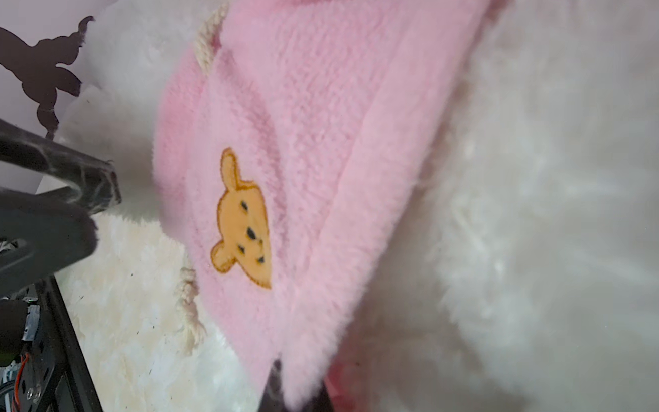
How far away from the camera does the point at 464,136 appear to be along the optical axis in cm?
6.6

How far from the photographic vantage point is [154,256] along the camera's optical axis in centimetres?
26.2

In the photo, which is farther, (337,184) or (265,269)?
(265,269)

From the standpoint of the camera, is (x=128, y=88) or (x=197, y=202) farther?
(x=128, y=88)

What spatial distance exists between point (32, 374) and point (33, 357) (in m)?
0.016

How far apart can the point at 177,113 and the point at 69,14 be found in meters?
0.619

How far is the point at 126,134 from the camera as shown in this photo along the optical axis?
0.133 meters

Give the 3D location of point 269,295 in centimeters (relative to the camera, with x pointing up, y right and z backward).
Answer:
(-2.2, -1.6, -9.0)

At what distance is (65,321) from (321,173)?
0.382 m

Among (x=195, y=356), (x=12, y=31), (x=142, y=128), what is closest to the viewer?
(x=142, y=128)

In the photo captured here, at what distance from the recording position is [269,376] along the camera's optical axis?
86 mm

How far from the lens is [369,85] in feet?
0.219

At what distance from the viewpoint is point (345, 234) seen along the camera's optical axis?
67mm

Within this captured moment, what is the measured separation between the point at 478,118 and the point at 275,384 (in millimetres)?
70

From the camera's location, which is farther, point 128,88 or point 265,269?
point 128,88

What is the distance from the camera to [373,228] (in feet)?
0.212

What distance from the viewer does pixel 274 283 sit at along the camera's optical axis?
84 mm

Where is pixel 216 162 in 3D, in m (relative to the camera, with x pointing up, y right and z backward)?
(0.013, -0.036, -0.101)

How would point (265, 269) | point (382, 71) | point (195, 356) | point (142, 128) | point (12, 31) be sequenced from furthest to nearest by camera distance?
point (12, 31)
point (195, 356)
point (142, 128)
point (265, 269)
point (382, 71)

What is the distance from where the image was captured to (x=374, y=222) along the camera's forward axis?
64 millimetres

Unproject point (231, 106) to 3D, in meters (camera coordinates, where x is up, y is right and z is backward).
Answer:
(0.027, -0.028, -0.092)

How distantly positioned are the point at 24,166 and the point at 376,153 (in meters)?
0.116

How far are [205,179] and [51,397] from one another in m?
0.330
